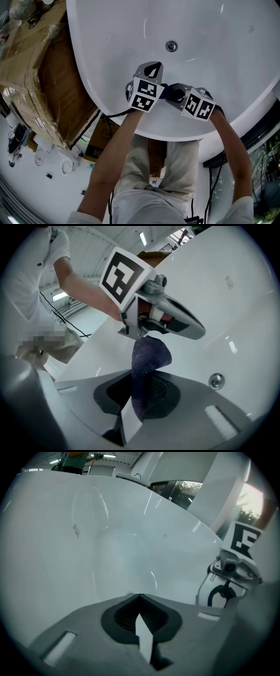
I want the one farther from the camera, the dark blue cloth near (x=148, y=357) or the spot at (x=149, y=292). The spot at (x=149, y=292), I'd say.
I want the one farther from the camera, the spot at (x=117, y=312) or the spot at (x=167, y=312). The spot at (x=117, y=312), I'd say.
I want the one farther from the camera, the spot at (x=115, y=284) or the spot at (x=91, y=305). The spot at (x=91, y=305), I'd say.
I want the one farther from the camera, the spot at (x=175, y=330) or the spot at (x=128, y=328). The spot at (x=128, y=328), I'd say.
What is the true 3D distance from the dark blue cloth near (x=148, y=357) to the spot at (x=175, y=330) in inches? They're about 2.8 inches apart.
what is distance between the spot at (x=167, y=312) and the spot at (x=91, y=305)
Measure in inches. About 6.4 inches, straight-line.
